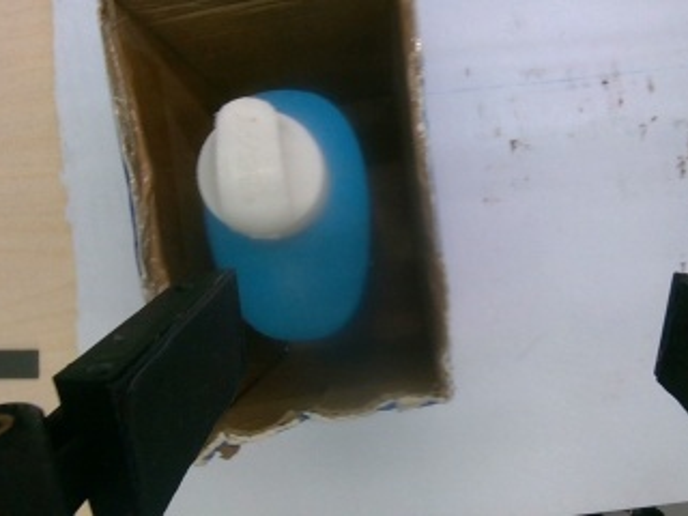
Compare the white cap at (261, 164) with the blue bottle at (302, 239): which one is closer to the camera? the white cap
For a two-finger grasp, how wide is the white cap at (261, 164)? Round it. roughly 3 centimetres
